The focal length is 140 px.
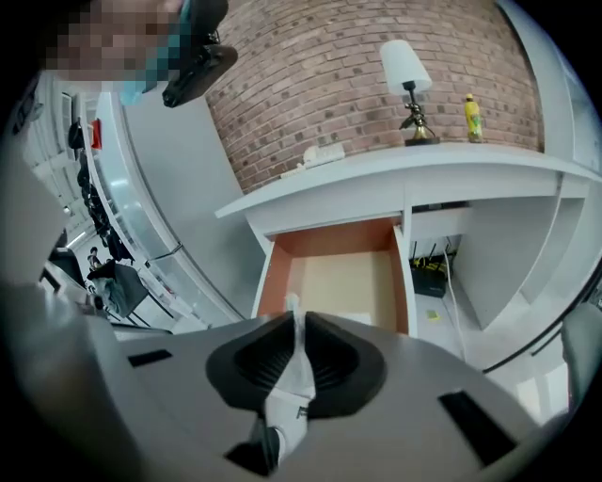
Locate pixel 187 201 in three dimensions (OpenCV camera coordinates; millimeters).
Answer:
(-491, -163, 486)

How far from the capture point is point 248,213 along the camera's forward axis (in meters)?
0.288

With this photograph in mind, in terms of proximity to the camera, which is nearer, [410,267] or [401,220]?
[401,220]

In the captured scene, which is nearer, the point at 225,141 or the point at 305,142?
the point at 305,142

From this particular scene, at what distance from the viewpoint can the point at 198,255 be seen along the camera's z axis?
1.695 feet

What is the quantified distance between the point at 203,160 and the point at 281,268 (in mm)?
667

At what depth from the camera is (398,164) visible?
0.134m

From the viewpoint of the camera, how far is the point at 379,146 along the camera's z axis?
1.858 feet

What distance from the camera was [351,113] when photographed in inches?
20.26

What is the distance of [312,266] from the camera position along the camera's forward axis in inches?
15.54

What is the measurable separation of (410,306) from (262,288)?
0.933 ft

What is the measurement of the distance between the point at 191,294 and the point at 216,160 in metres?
0.701

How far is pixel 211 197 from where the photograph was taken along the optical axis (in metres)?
0.602

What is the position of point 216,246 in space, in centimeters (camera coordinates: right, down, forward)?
(-41.6, 2.6, 61.0)

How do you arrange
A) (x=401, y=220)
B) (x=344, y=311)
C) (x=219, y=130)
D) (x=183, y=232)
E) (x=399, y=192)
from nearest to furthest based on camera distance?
(x=399, y=192) → (x=401, y=220) → (x=344, y=311) → (x=183, y=232) → (x=219, y=130)

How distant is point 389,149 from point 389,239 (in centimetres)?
56.8

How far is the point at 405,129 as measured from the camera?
1.587ft

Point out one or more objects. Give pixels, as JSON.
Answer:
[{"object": "lamp", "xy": [404, 86]}, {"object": "yellow bottle", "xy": [472, 118]}]
